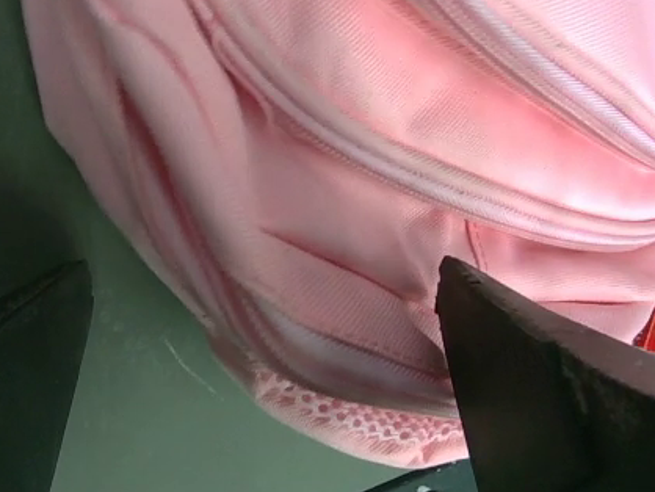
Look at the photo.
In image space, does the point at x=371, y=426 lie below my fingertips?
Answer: yes
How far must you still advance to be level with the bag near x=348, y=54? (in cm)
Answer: 1.8cm
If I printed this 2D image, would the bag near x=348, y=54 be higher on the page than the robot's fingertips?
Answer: yes
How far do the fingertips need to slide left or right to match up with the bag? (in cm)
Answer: 1.7cm to the right
